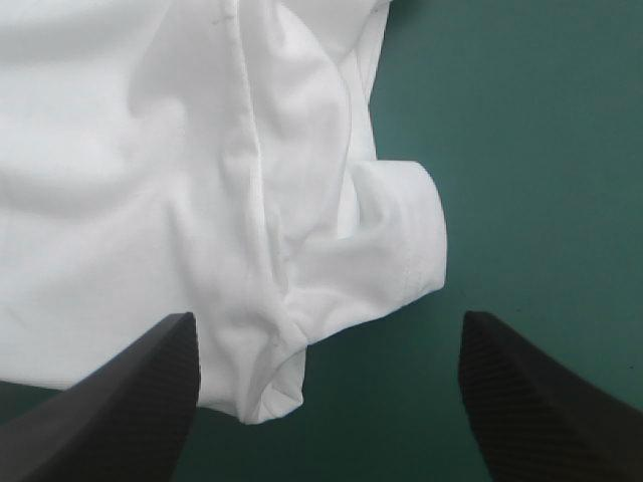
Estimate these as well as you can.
Operator: How far ahead of your fingertips is the white T-shirt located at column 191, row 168, counting only the way the gripper faces (millimeters)? Tell me briefly.
Robot: Something like 99 millimetres.
Operator: Can you see if the white T-shirt is left of the fingertips? (Y/N)
Robot: Y
Operator: In the gripper frame, how far must I translate up or down so I'm aligned with the white T-shirt (millimeters)? Tell me briefly.
Robot: Target offset 19 millimetres up.
